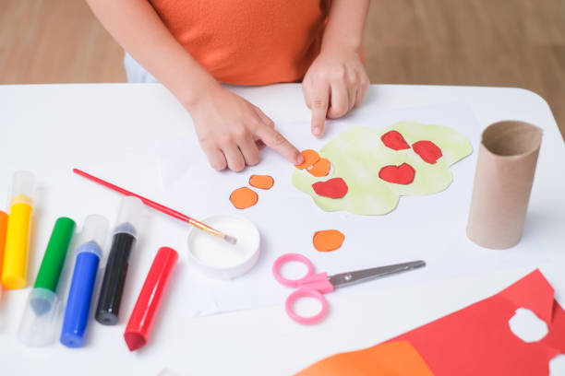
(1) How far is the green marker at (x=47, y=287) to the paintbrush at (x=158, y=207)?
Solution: 10.9 cm
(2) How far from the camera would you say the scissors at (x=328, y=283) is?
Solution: 67.6 cm
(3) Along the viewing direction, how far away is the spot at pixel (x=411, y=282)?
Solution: 68.1 cm
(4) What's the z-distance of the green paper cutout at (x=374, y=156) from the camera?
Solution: 78.0 cm
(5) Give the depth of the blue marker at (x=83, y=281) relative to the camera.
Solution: 67.4 cm
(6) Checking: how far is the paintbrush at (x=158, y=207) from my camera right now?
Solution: 73.1 cm
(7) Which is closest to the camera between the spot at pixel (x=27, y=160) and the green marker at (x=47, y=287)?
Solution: The green marker at (x=47, y=287)
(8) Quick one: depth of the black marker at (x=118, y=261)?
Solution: 68.9 cm
